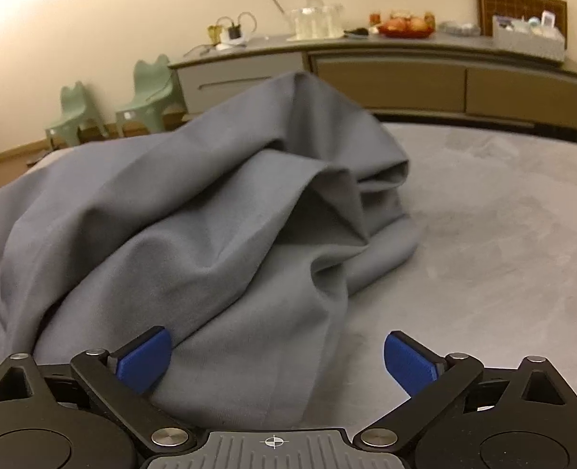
The spot at [491, 142] closer than the spot at [103, 45]?
Options: Yes | No
Answer:
Yes
So how far is the spot at [175, 81] from the spot at [464, 177]?
Options: 50.5 cm | 182.4 cm | 346.4 cm | 96.0 cm
Answer:
182.4 cm
farther from camera: the spot at [427, 295] or the spot at [175, 81]?
Options: the spot at [175, 81] | the spot at [427, 295]
Answer:
the spot at [175, 81]
how far away is the spot at [477, 270] from the camera in this shot
Options: 48.1 cm | 26.4 cm
Answer:
26.4 cm
Between the spot at [464, 177] and the spot at [562, 129], which is nearer the lens?
Options: the spot at [562, 129] | the spot at [464, 177]
Answer:
the spot at [464, 177]
